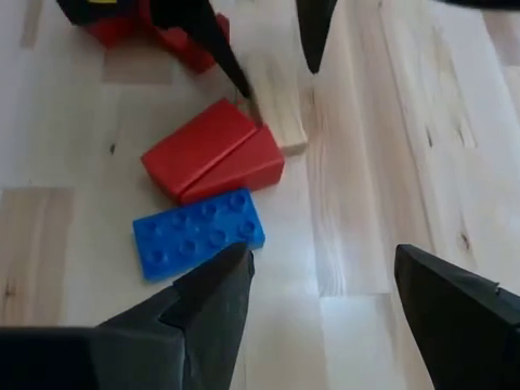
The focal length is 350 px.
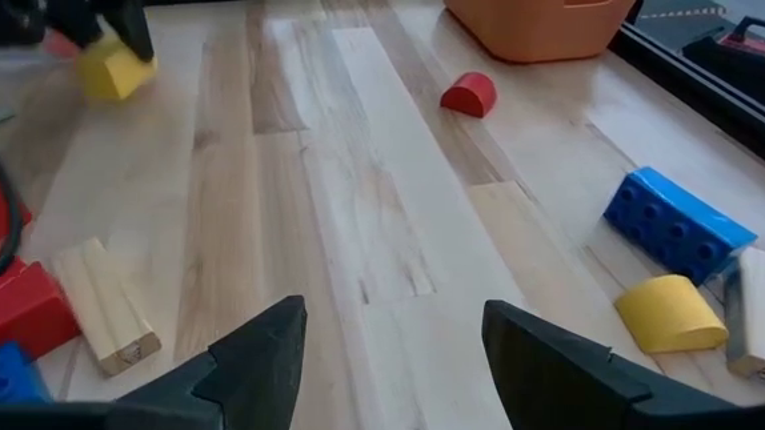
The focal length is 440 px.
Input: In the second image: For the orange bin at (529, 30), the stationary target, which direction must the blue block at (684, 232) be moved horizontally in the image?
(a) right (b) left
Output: b
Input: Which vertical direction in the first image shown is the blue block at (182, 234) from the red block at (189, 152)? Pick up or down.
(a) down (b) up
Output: a
